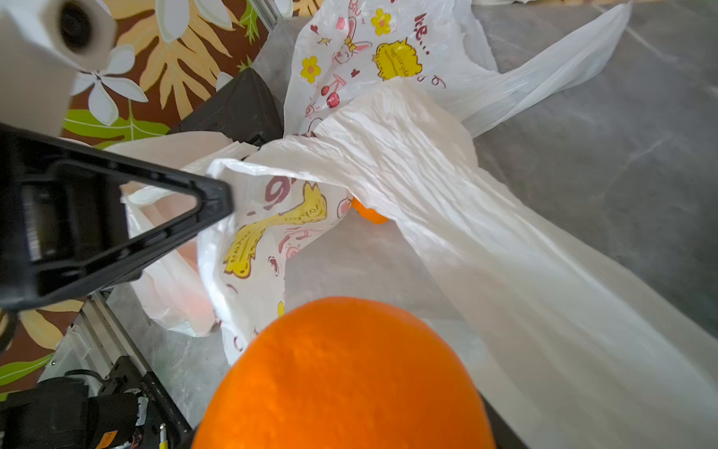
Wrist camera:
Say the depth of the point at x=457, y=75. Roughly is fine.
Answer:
About 14 inches.
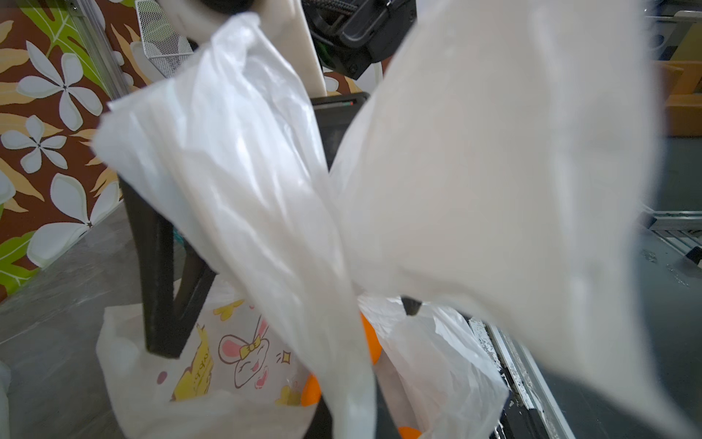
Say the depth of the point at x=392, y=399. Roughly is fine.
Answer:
About 10 inches.
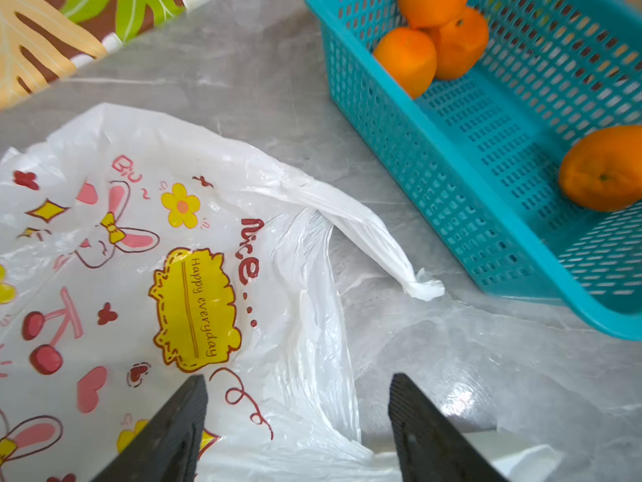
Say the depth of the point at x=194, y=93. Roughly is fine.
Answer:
About 13 inches.
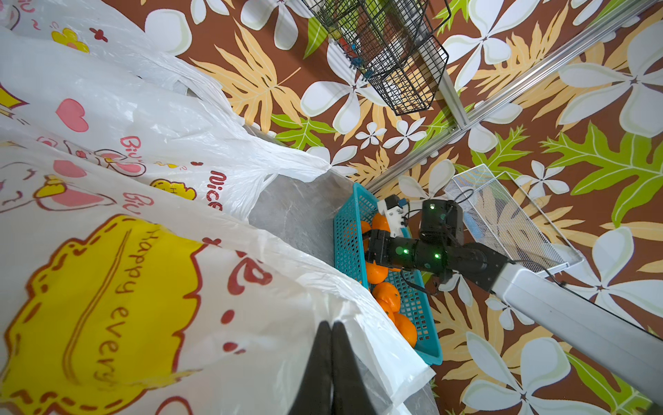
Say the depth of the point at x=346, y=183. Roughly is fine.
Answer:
About 32 inches.
